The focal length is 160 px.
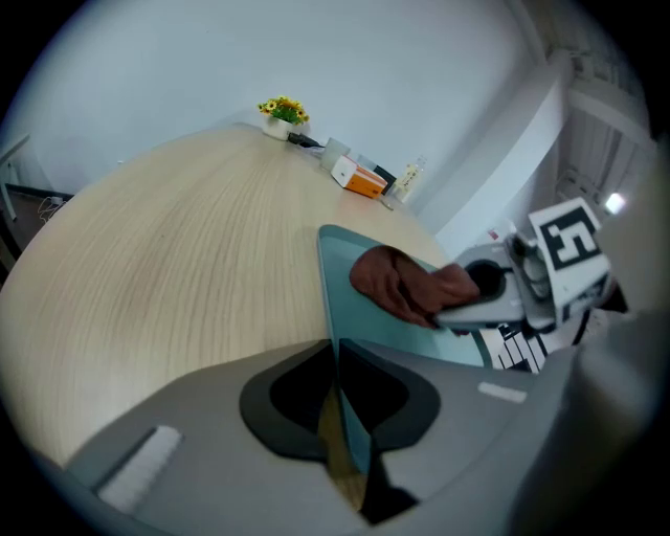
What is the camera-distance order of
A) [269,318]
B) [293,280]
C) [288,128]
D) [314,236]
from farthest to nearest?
[288,128] > [314,236] > [293,280] > [269,318]

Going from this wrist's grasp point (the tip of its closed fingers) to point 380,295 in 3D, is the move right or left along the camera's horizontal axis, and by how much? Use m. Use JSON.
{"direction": "right", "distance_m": 0.039}

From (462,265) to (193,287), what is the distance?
0.265 metres

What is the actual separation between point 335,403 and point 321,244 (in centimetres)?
16.1

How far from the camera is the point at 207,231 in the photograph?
12.1 cm

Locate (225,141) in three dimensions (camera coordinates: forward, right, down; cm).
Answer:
(27.5, -26.3, -29.8)

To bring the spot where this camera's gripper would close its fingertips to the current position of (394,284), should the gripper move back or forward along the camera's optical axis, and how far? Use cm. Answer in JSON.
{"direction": "forward", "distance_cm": 4.9}

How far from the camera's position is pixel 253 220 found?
0.529 ft

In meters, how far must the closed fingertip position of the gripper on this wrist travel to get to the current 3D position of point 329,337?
0.021

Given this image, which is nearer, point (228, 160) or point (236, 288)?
point (236, 288)

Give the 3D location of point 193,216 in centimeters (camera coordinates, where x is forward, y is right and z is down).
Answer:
(12.1, -14.0, -4.9)

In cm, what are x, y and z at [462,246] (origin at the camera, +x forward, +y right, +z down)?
(118.0, 112.9, -16.9)

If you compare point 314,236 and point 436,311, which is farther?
point 314,236

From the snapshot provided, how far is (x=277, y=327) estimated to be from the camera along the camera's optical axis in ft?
0.345

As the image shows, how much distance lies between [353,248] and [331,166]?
14.89 inches

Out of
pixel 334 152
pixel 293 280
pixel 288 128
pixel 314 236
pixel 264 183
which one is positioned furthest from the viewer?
pixel 288 128

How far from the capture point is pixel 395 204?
0.675m

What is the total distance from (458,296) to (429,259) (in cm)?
30.0

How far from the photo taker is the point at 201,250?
107mm

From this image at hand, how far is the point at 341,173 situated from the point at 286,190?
238mm

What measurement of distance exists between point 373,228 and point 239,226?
25.4 centimetres

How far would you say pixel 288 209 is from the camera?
0.685ft

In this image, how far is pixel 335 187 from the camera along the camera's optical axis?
0.386 meters

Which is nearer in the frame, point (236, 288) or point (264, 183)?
point (236, 288)

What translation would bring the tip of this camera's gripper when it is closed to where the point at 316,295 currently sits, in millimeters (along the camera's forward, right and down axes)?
(31, -25, -26)

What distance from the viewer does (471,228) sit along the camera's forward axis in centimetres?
102.6

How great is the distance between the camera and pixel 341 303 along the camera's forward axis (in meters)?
0.149
